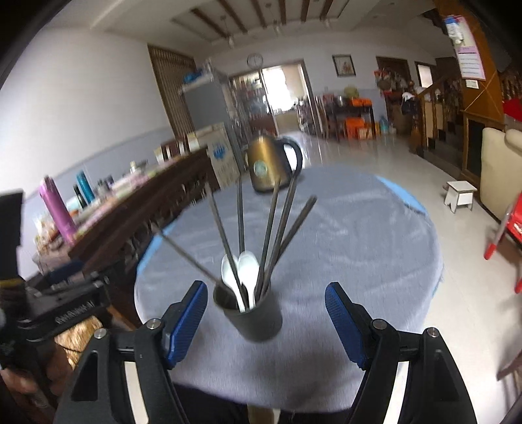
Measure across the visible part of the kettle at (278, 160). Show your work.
Real size ≈ 20.0 cm
Endpoints: (248, 167), (302, 155)
Size in the image = √((302 - 248)² + (167 - 155)²) = 55 px
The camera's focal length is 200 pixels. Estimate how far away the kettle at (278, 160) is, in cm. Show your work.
Distance = focal length · real size / size in the image = 200 · 20.0 / 55 = 72.7 cm
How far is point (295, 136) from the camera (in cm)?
450.6
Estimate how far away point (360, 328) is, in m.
0.08
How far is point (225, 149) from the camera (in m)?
2.50
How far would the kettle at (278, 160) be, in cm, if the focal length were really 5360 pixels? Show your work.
Distance = focal length · real size / size in the image = 5360 · 20.0 / 55 = 1949.1 cm
